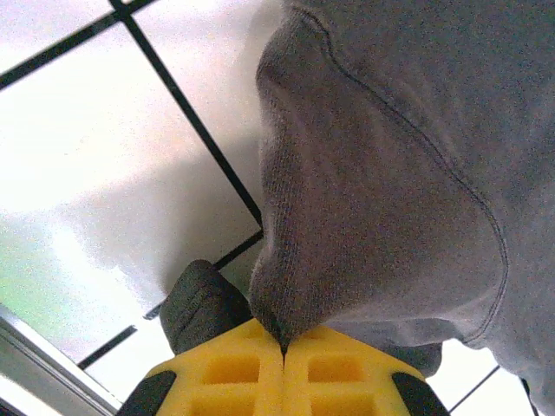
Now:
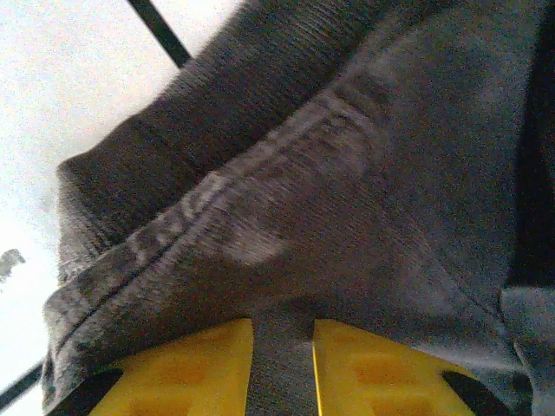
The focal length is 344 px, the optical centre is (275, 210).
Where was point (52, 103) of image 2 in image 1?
out of view
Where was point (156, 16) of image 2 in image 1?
out of view
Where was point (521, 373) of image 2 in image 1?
out of view
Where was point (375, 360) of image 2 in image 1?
on the gripper
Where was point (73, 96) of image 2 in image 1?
out of view
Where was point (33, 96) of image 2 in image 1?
out of view
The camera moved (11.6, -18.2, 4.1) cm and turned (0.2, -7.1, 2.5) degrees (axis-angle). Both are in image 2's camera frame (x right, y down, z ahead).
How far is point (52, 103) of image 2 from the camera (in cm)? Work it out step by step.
In image 1: out of view, so can't triangulate
Estimated depth ~ 7.3 cm
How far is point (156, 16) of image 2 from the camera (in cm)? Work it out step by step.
In image 1: out of view, so can't triangulate
Estimated depth ~ 7.4 cm
